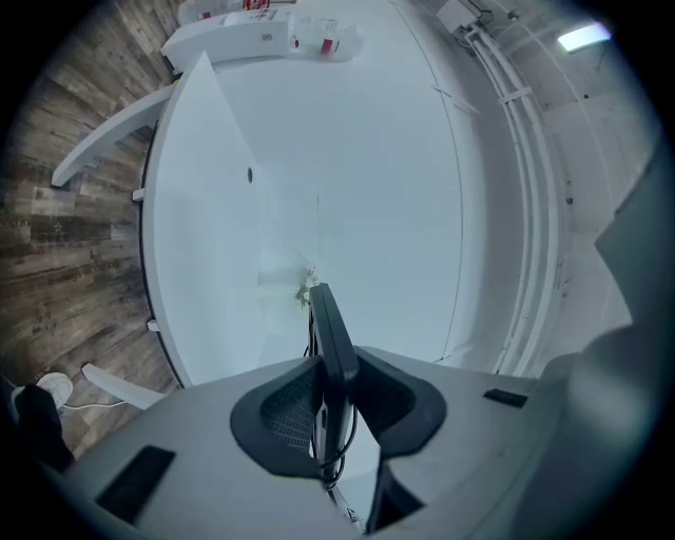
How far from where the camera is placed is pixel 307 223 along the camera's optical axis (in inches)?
32.43

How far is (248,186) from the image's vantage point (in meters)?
0.602

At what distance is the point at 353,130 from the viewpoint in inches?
30.87

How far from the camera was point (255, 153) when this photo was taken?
689 millimetres

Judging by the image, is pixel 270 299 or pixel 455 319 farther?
pixel 455 319

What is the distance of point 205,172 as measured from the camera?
0.885 ft

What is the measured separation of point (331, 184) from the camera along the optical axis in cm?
81.9

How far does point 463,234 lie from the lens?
111.5cm

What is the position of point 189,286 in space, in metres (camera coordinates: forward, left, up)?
(0.245, 0.289, -0.031)

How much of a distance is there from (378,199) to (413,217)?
286mm

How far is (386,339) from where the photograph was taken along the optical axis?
1081 mm

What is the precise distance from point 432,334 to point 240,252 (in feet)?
4.912

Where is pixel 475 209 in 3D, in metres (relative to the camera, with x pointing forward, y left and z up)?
(1.115, -1.238, 0.549)

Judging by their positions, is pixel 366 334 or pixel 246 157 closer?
pixel 246 157

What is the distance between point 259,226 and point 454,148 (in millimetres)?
1625

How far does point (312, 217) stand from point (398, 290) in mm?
716

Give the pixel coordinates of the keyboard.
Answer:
[333, 343]
